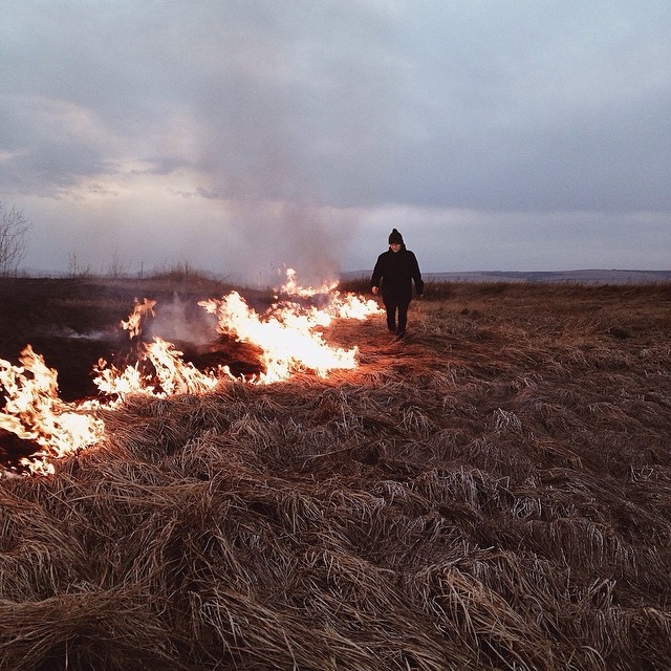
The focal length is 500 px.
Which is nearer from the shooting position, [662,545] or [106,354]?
[662,545]

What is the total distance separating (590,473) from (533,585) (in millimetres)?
1911

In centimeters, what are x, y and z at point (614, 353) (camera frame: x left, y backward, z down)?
(-481, -866, 32)

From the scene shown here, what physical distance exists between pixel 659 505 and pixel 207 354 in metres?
5.79

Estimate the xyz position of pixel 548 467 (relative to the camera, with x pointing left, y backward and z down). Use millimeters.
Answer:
(-1815, -4285, 1119)

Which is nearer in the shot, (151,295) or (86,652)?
(86,652)

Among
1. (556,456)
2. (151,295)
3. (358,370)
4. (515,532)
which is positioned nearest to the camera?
(515,532)

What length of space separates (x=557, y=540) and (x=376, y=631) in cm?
149

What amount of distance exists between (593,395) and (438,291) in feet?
66.5

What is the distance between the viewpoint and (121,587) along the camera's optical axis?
2.37 metres

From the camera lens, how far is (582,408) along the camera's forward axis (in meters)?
5.86

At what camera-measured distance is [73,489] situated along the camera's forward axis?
11.0 feet

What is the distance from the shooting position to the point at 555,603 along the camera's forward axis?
2.48 meters

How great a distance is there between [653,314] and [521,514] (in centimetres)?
1459

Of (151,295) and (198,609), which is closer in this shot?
(198,609)

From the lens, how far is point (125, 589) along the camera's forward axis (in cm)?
230

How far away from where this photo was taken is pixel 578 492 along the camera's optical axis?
3711 millimetres

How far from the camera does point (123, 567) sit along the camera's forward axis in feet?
8.48

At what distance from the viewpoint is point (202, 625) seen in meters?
2.21

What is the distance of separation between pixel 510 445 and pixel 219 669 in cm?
325

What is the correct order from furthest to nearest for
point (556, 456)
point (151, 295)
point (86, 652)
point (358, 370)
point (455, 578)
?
point (151, 295)
point (358, 370)
point (556, 456)
point (455, 578)
point (86, 652)

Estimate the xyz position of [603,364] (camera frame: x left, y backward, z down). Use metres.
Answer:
(-4.30, -8.09, 0.46)

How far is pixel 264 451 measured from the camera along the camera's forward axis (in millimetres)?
4191
